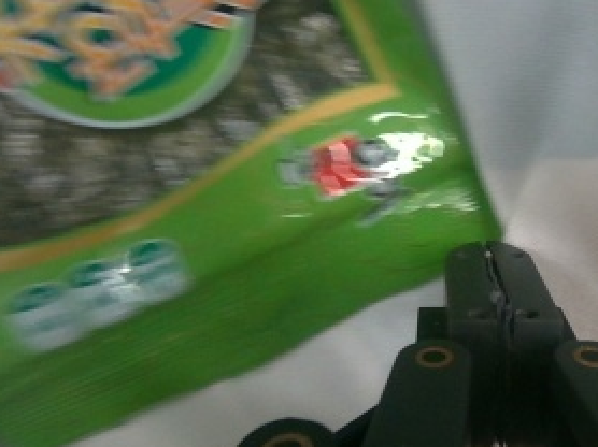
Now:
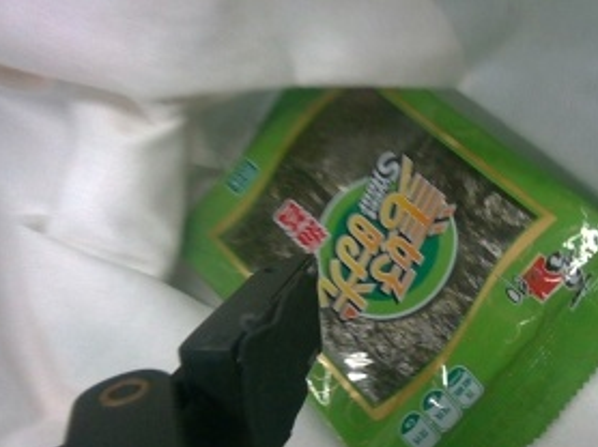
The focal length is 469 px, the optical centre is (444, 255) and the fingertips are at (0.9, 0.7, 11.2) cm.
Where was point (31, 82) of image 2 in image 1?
out of view
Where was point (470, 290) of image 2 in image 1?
[228, 138]
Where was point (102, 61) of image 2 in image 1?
out of view
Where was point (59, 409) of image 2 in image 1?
out of view
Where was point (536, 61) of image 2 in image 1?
out of view
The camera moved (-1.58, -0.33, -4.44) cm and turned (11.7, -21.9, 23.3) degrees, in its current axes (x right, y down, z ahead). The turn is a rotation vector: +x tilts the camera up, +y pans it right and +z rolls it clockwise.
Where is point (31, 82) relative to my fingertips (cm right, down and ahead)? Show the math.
Same point in image 1: out of view, so can't triangulate
Depth by eye ≈ 15.4 cm
Right of the camera = (x - centre x) * depth / focal length = (31 - 444) * 15.4 / 469 = -13.6 cm
Down from the camera = (y - centre y) * depth / focal length = (82 - 255) * 15.4 / 469 = -5.7 cm
From the fingertips = (right, down, depth) - fingertips = (-13.6, -5.7, 15.4) - (0.9, 0.7, 11.2) = (-14.5, -6.4, 4.2) cm
Between the fingers? no
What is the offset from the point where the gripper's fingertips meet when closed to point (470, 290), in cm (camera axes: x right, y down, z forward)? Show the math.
Same point in image 1: (228, 138)
Lens distortion: small
Corrected for the turn = (228, 138) rotated by (-11.7, 21.9, -23.3) degrees = (412, 291)
Disparity in x = 412 - 470 = -58 px
Pixels from centre = 412 - 444 = -32 px
Depth = (focal length * move right - pixels from centre * move ahead) / disparity = (469 * (-1.58) - (-32) * (-4.44)) / (-58) = (-741.02 - 142.08) / (-58) = -883.1 / (-58) = 15.2 cm
Right of the camera = (x - centre x) * depth / focal length = (470 - 444) * 15.2 / 469 = 0.8 cm
Down from the camera = (y - centre y) * depth / focal length = (290 - 255) * 15.2 / 469 = 1.1 cm
From the fingertips = (right, down, depth) - fingertips = (0.8, 1.1, 15.2) - (0.9, 0.7, 11.2) = (-0.1, 0.4, 4.0) cm
Between the fingers? no
